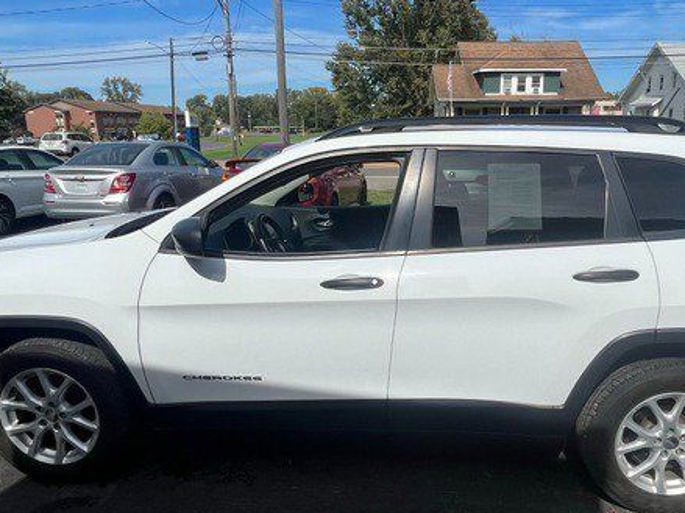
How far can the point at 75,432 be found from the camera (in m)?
3.13

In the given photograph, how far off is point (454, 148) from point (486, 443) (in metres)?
1.75

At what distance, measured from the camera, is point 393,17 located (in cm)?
5665

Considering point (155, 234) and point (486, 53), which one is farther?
point (486, 53)

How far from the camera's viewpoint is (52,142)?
45.8m

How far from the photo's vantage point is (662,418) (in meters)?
2.59

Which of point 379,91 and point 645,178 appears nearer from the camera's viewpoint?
point 645,178

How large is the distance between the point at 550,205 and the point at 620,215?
1.03 ft

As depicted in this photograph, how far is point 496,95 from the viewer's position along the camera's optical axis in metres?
42.5

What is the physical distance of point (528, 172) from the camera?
108 inches

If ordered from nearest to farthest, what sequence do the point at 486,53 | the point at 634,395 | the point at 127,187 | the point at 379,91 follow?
the point at 634,395 < the point at 127,187 < the point at 486,53 < the point at 379,91

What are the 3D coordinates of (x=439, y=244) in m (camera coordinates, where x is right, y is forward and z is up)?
(0.45, 2.67, 0.06)

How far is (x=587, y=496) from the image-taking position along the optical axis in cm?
281

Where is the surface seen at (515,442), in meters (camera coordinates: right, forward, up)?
(1.02, 3.35, -1.09)

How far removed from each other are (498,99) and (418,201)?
42.5 meters

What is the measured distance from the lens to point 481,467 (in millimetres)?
3112

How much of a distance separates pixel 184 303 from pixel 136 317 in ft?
0.83

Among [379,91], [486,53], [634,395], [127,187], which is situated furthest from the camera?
[379,91]

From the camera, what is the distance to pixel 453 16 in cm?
5472

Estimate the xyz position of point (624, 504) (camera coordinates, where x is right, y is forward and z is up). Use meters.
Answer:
(1.34, 2.67, -1.18)

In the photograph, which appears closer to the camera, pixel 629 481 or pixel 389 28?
pixel 629 481

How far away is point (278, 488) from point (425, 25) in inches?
2262

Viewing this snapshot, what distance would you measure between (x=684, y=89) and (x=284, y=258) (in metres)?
48.7
